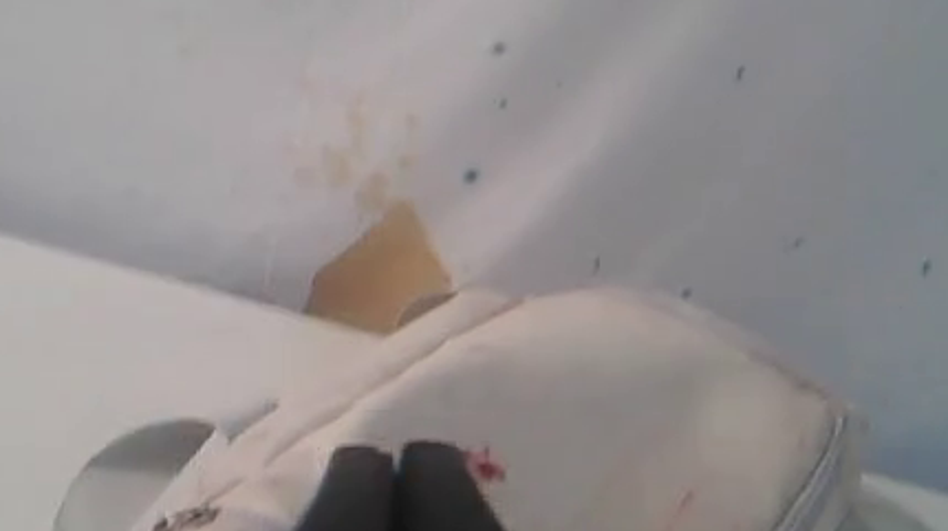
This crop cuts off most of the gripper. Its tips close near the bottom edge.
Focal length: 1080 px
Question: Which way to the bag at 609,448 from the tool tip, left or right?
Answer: right

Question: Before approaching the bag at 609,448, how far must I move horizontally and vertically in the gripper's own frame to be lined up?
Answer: 106 millimetres to the right, then 213 millimetres down

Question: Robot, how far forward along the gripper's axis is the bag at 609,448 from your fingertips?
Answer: about 350 millimetres

